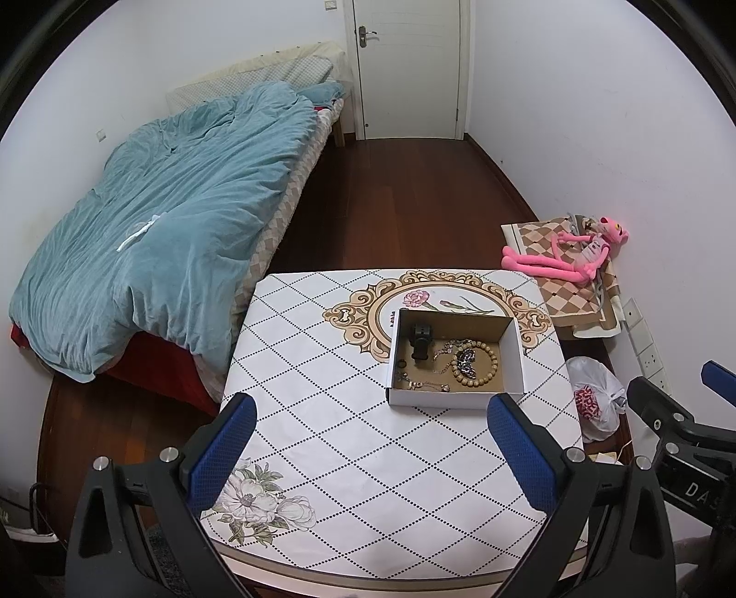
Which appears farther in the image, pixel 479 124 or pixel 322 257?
pixel 479 124

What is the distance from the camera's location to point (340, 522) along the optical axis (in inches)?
11.29

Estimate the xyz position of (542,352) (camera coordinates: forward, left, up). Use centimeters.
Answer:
(40.9, -29.0, -6.7)

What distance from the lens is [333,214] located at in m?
1.423

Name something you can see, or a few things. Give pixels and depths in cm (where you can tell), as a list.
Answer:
- white cardboard box (456, 399): 33.5 cm
- wooden bead bracelet (493, 364)
- patterned table (345, 437): 35.8 cm
- teal duvet (161, 239): 39.2 cm

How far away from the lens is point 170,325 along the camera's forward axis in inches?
14.84

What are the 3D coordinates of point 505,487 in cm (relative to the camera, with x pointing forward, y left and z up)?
(29.5, -18.3, -23.6)

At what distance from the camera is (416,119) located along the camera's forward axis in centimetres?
191.9

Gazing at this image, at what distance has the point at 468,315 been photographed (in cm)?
38.3

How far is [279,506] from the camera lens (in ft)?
0.983

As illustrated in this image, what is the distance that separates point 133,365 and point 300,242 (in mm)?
962

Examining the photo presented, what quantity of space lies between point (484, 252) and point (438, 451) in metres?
1.068

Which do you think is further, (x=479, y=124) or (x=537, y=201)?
(x=479, y=124)

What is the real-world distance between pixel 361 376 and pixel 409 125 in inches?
90.54

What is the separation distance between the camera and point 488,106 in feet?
4.718

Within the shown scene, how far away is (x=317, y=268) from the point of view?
1.193m

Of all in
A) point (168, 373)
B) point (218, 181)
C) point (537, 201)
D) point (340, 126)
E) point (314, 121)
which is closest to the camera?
point (168, 373)

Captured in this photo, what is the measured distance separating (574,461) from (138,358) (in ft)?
2.416
